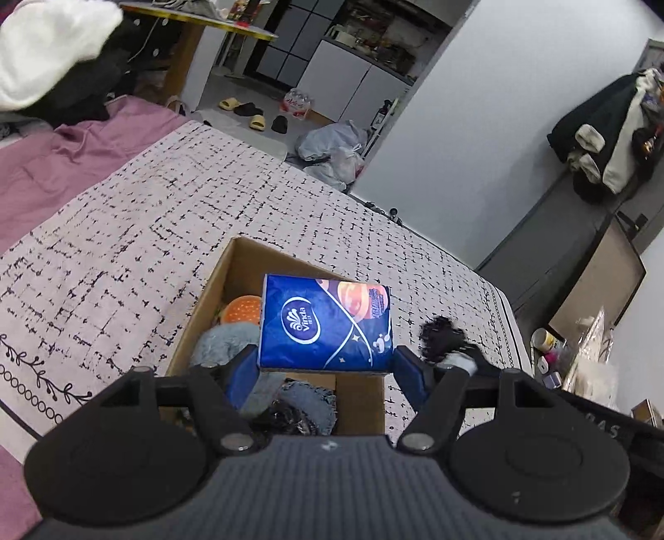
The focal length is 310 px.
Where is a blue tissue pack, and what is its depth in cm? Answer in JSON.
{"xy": [319, 325], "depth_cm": 14.7}
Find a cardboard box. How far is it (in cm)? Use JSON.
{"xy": [238, 274], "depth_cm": 30.4}
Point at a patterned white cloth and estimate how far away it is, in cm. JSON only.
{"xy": [100, 289], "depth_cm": 24.9}
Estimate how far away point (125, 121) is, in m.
0.488
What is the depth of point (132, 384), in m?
0.079
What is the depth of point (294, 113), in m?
2.291
